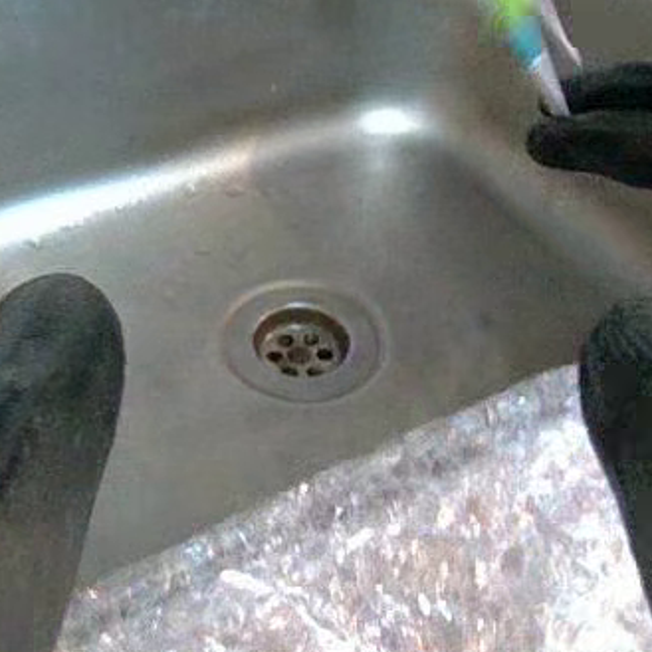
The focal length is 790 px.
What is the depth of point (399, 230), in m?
0.49
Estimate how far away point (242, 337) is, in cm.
42.6
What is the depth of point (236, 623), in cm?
12.3
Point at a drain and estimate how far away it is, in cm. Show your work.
Position in the image: (302, 341)
Endpoints: (224, 343), (377, 343)
Apparent span = 377 - 224 = 153 px
Real span ≈ 8.2 cm
Distance from the camera = focal length × real span / apparent span = 790 × 8.2 / 153 = 42.3 cm
